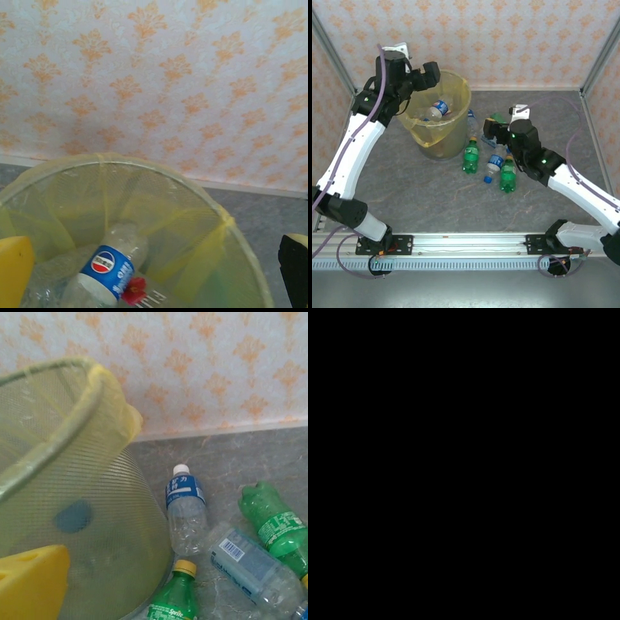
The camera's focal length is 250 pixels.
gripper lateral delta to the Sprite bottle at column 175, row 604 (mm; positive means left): 18
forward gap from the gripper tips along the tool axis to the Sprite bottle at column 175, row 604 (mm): 123
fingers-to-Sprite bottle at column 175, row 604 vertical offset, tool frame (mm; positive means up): -205
